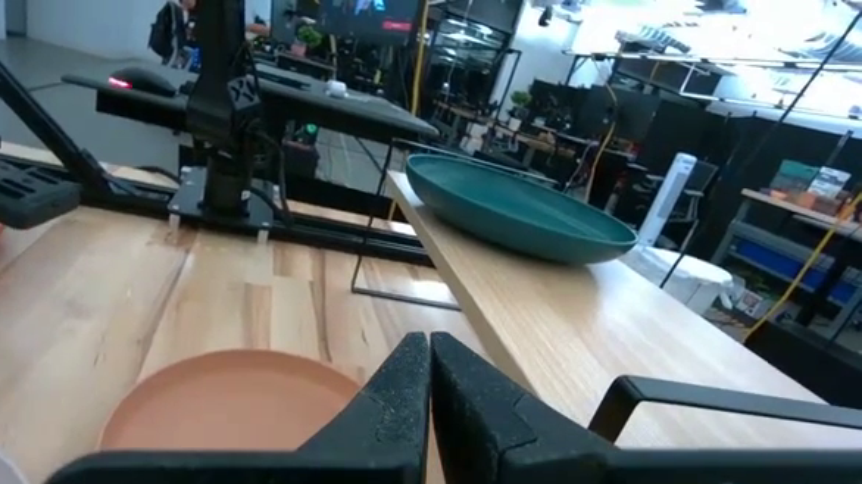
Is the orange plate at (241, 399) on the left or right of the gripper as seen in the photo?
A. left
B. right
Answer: A. left
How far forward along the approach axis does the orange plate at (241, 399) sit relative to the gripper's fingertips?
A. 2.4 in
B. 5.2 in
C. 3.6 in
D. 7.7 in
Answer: D. 7.7 in
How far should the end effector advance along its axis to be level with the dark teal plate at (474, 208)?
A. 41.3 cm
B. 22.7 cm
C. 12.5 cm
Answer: B. 22.7 cm
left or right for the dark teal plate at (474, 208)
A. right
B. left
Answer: A. right
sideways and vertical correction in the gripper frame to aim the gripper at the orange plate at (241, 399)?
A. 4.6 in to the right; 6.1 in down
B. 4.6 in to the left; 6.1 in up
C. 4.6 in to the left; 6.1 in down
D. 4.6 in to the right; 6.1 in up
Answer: C. 4.6 in to the left; 6.1 in down
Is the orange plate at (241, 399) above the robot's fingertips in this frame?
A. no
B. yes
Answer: A. no
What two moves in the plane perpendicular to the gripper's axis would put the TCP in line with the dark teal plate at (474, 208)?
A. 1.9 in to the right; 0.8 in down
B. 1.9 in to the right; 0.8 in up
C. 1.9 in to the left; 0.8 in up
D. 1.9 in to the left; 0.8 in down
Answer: A. 1.9 in to the right; 0.8 in down
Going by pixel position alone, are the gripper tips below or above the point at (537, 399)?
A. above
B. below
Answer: A. above
